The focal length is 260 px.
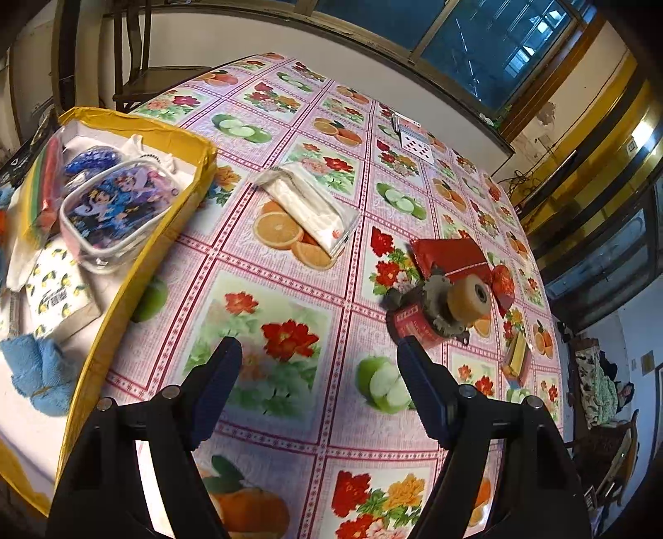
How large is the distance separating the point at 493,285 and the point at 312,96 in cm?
45.9

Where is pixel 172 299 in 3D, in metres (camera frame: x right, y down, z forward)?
(-0.104, 0.018, 0.158)

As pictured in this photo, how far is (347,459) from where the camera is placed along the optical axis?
14.6 cm

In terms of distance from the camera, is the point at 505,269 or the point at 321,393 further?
the point at 505,269

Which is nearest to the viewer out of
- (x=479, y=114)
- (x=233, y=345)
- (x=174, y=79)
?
(x=233, y=345)

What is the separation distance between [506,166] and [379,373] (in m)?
1.557

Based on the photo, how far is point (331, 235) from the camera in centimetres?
22.9

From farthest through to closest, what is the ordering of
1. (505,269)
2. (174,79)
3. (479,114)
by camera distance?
(479,114) > (174,79) > (505,269)

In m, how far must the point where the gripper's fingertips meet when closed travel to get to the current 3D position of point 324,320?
0.069

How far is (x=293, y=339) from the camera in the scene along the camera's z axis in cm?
18.2

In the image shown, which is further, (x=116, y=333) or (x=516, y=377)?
(x=516, y=377)

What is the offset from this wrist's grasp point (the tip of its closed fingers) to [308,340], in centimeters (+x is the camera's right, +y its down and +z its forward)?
(-0.8, 1.5, 5.6)

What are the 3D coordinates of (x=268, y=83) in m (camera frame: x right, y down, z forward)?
(-0.096, -0.353, 0.372)

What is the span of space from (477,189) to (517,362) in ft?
1.395

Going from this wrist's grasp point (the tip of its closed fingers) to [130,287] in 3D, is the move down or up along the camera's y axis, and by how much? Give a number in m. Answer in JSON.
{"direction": "up", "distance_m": 0.027}

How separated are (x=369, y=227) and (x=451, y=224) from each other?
175 millimetres

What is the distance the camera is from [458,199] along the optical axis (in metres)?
0.425

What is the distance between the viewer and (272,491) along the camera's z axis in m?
0.117

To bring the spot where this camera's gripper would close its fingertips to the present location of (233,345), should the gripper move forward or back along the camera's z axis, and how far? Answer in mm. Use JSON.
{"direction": "back", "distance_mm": 34}

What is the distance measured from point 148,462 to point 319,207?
0.242 metres

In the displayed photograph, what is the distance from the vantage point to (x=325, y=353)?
186mm

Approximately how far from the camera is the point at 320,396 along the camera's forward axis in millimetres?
166

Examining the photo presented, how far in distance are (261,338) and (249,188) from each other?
0.148 m

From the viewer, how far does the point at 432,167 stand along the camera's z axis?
0.448 metres

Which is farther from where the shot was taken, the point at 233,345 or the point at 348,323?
the point at 348,323

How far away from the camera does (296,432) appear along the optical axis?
0.147m

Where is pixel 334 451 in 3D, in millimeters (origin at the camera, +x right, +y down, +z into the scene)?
(10, 124, 147)
